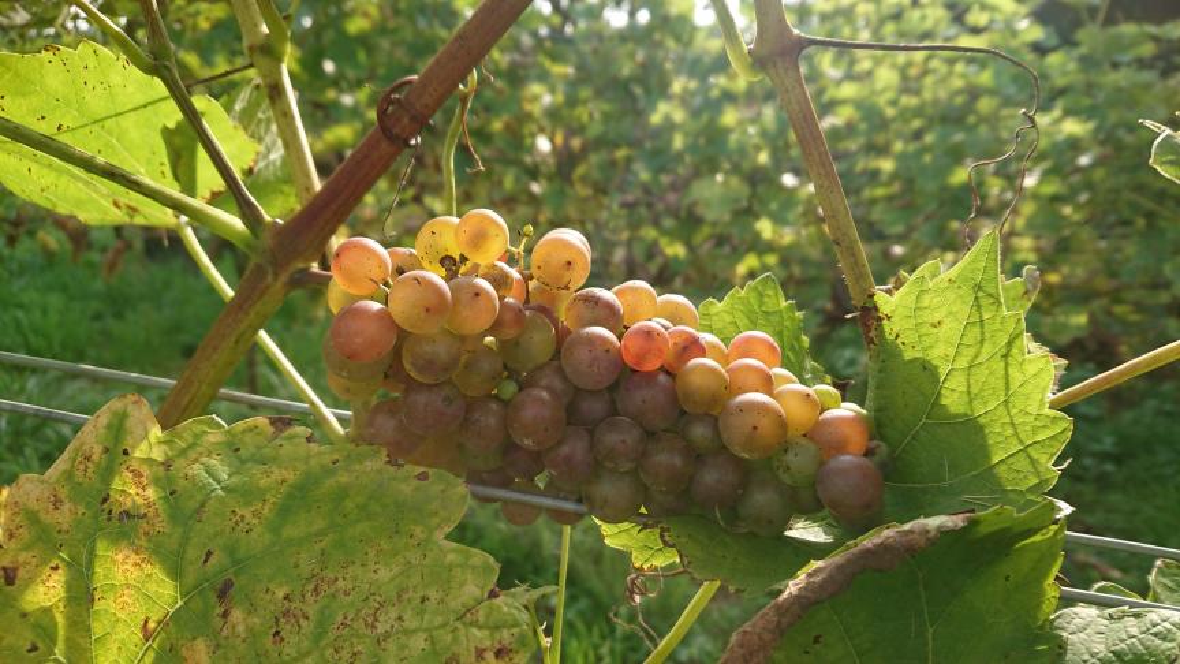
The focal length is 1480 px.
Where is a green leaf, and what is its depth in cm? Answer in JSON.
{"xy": [962, 394], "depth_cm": 35.5}
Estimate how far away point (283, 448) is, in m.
0.343
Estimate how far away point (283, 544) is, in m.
0.338
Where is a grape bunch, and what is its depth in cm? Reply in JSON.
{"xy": [585, 385], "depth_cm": 35.4}
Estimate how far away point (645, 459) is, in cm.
35.3
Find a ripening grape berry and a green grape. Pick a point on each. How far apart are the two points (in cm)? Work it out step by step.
Ripening grape berry: at (851, 489), depth ~ 34.1 cm
Green grape: at (363, 332), depth ~ 34.4 cm
Difference in the image plane ~ 11.9 cm
Depth difference = 34.4 - 34.1 = 0.3 cm
Total distance = sqrt(difference in the image plane**2 + depth difference**2) = sqrt(11.9**2 + 0.3**2) = 11.9 cm
